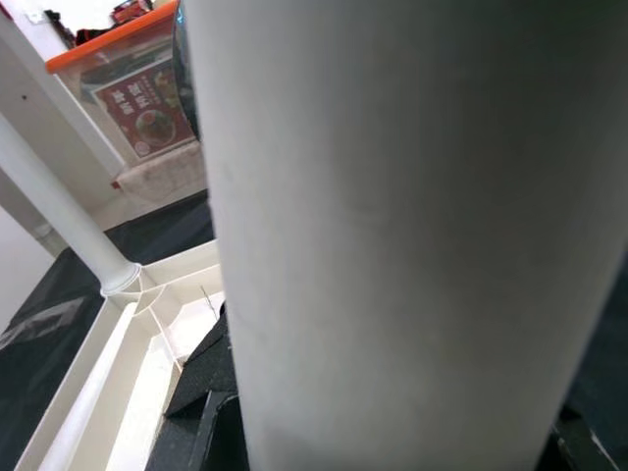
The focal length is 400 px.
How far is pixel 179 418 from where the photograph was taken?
64mm

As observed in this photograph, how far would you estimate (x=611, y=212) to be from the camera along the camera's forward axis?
4.5cm

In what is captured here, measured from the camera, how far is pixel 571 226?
4.4 centimetres

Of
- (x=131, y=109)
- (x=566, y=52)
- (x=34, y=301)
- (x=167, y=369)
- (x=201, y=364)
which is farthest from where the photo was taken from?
(x=131, y=109)

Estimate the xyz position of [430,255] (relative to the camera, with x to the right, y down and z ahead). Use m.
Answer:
(0.013, 0.003, 0.045)

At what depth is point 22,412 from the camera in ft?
1.322

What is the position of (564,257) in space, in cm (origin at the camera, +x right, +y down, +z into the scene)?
(2.9, 0.3, 4.5)

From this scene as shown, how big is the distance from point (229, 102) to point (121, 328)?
17.41 inches

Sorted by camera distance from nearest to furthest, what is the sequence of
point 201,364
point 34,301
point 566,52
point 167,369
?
point 566,52 → point 201,364 → point 167,369 → point 34,301

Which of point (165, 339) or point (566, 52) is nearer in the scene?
point (566, 52)

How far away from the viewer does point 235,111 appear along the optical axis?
0.046 m

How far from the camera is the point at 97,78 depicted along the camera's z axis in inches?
35.59

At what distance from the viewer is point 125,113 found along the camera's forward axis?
94.7cm

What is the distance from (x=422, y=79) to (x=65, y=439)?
0.391m

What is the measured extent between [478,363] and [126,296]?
18.70 inches

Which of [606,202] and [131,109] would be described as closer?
[606,202]

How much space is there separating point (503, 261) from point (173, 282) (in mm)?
435

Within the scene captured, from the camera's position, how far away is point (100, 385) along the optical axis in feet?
1.170

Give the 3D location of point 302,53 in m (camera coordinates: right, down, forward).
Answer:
(-0.001, -0.018, 0.040)

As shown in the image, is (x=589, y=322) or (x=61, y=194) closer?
(x=589, y=322)

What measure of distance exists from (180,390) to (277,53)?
58 millimetres

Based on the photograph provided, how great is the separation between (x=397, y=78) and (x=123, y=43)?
1.025 metres

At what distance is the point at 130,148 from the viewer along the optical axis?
1.003 metres
